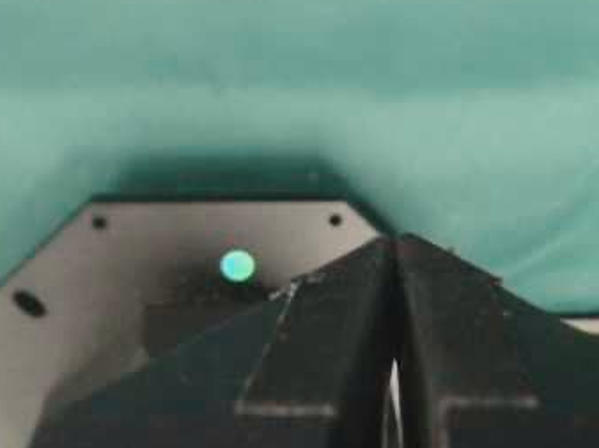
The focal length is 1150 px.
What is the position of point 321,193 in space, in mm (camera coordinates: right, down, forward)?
(6, -8, 324)

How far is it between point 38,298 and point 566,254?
0.151 meters

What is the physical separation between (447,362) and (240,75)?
0.726 feet

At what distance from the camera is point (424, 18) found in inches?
12.04

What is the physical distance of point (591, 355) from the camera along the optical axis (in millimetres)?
99

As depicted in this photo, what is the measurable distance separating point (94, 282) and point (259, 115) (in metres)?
0.064

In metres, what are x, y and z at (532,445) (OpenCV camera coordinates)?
(0.017, 0.016, 0.083)

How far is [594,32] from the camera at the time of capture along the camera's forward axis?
309mm

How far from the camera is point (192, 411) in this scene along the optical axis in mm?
89

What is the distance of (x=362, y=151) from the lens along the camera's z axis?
1.052 ft

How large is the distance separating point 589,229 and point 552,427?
0.842ft

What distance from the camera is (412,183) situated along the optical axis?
1.066ft

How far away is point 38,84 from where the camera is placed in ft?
1.018

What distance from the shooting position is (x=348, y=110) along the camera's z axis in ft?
1.035

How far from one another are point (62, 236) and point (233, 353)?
22.0 cm

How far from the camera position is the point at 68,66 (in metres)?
0.308

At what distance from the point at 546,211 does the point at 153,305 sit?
11.5 centimetres

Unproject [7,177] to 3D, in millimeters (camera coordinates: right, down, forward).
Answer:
(-79, -13, 320)
